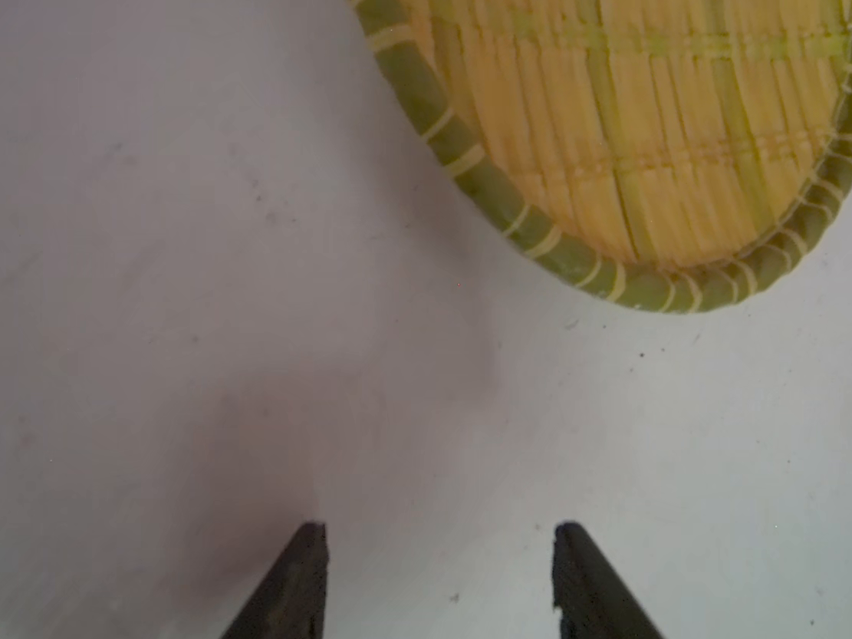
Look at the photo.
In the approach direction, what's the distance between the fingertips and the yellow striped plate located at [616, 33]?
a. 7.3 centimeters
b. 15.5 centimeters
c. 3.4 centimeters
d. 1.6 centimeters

a. 7.3 centimeters

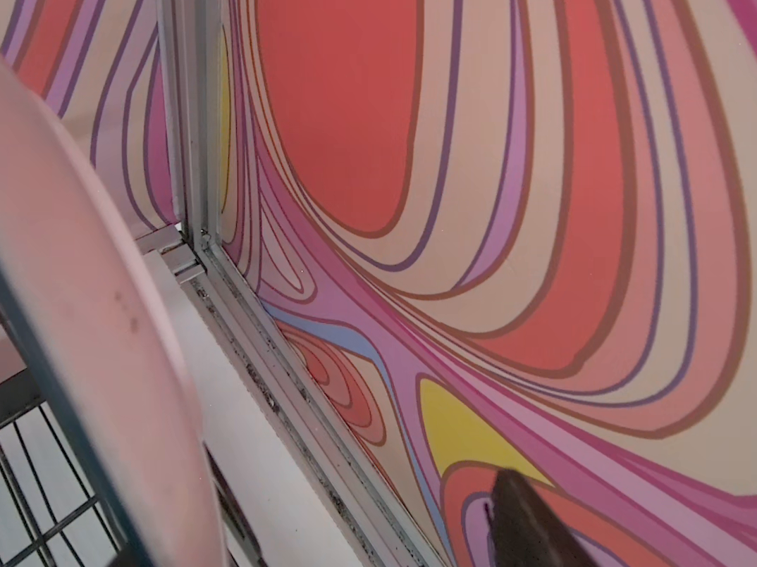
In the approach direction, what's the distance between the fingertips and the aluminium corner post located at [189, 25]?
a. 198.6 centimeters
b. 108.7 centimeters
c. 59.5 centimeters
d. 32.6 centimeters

d. 32.6 centimeters

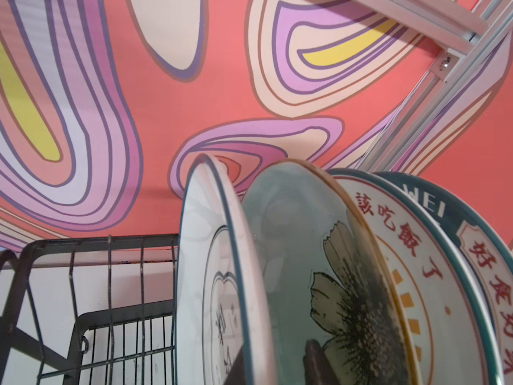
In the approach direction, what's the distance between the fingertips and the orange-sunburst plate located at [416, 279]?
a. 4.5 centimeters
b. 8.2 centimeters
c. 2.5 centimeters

a. 4.5 centimeters

